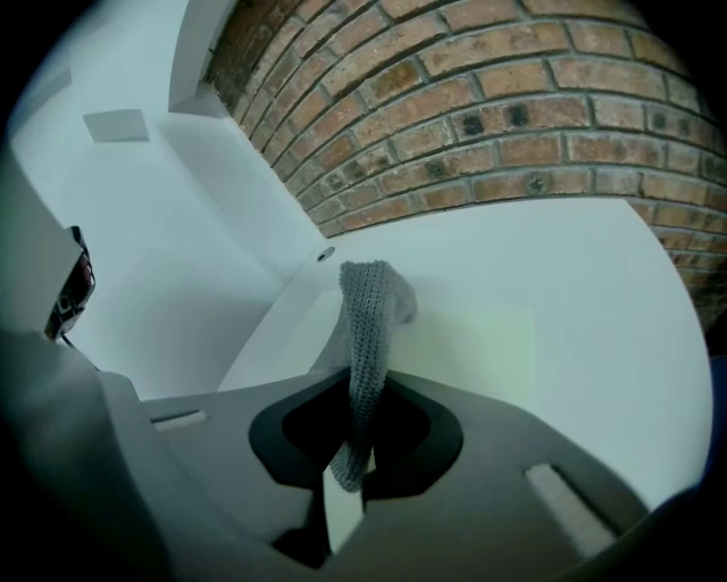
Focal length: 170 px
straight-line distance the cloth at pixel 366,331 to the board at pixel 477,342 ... 5.8 inches.
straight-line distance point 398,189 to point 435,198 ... 3.3 inches.
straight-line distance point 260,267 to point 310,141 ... 14.5 inches.
